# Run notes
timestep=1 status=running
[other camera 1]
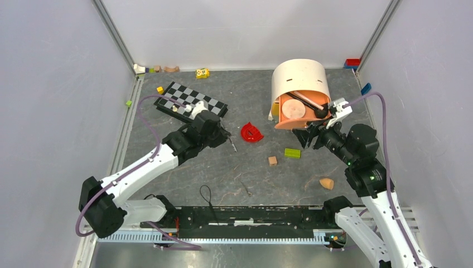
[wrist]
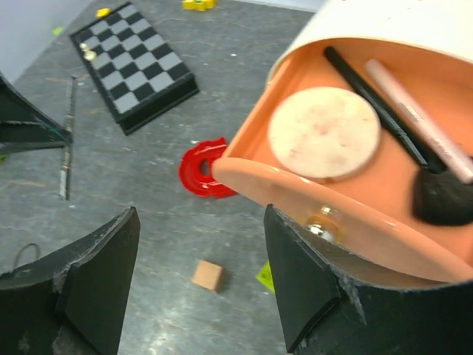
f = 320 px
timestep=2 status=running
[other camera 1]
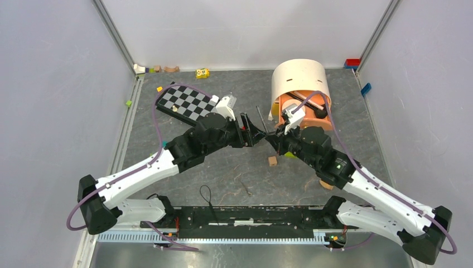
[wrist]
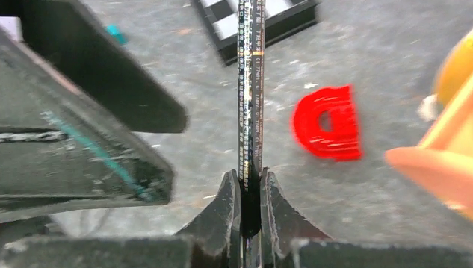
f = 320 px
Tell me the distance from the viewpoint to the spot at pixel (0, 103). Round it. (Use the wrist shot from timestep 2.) roughly 9 cm
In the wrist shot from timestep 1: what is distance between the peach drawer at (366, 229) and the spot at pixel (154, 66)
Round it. roughly 50 cm
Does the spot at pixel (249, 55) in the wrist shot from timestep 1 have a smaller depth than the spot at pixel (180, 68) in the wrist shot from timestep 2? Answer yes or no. no
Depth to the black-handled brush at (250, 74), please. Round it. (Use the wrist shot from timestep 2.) roughly 12 cm
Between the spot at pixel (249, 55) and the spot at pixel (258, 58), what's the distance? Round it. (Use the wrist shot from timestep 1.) roughly 2 cm
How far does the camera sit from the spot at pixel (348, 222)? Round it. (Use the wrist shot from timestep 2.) roughly 35 cm
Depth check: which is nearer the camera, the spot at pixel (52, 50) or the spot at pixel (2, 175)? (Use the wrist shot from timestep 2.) the spot at pixel (2, 175)
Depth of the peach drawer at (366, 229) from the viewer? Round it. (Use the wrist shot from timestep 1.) roughly 20 cm
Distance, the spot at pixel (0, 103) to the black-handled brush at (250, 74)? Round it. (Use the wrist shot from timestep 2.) roughly 7 cm
